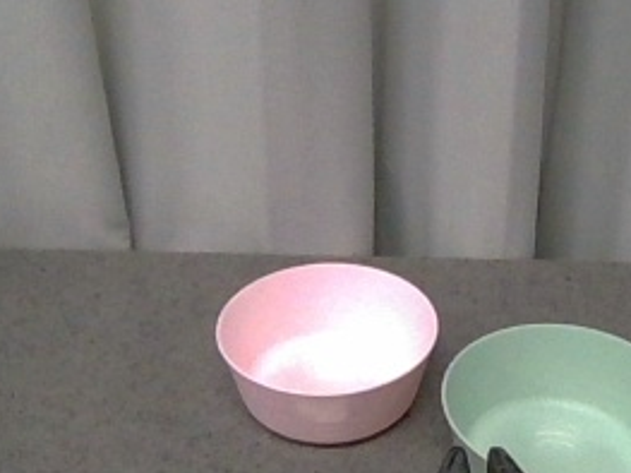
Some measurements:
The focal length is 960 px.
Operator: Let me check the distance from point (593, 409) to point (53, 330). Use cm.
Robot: 32.4
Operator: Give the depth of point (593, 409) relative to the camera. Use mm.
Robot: 489
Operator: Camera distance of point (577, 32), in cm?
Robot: 60.5
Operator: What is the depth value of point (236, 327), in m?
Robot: 0.528
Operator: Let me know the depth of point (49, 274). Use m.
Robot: 0.650
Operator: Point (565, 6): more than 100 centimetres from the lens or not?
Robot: No.
